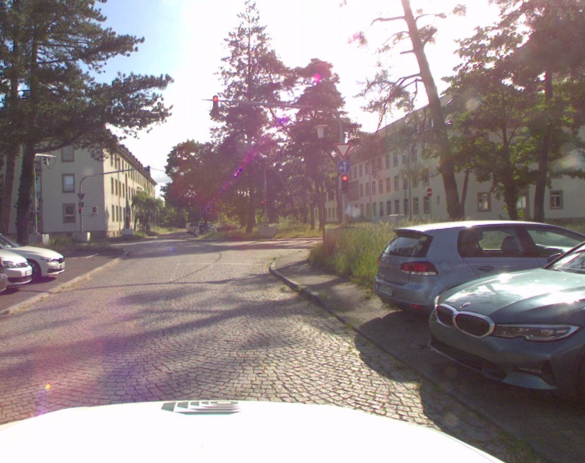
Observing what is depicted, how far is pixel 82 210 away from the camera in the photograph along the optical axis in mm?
50703

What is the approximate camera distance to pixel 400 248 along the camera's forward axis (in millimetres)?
7649

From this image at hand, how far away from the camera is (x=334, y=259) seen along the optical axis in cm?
1356

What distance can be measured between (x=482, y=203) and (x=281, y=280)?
55702 mm

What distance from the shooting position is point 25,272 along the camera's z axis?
10.4 m

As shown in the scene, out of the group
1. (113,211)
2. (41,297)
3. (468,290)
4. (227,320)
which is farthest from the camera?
(113,211)

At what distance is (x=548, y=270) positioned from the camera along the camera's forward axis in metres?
5.49

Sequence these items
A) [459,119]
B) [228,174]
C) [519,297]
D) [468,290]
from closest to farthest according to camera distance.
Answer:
1. [519,297]
2. [468,290]
3. [459,119]
4. [228,174]

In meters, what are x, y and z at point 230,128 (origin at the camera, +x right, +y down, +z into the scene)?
(-7.06, -11.07, 50.83)

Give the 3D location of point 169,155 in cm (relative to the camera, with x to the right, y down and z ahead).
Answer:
(-1746, -1057, 6391)

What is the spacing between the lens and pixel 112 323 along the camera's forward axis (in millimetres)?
6882

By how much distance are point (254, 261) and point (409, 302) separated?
12.4 meters

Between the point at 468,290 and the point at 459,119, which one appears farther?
the point at 459,119

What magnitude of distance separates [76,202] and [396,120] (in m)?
38.0

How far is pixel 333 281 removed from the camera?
1154 centimetres

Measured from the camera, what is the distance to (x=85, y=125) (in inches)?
897

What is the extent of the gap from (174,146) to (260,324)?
58.2 m

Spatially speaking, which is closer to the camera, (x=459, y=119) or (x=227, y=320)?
(x=227, y=320)

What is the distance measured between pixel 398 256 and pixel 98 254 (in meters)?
19.5

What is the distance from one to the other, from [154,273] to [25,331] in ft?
25.4

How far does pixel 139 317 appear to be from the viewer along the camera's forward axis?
24.2ft

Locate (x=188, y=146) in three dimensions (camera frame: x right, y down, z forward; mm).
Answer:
(-14130, -11239, 61494)

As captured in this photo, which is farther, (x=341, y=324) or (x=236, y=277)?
(x=236, y=277)
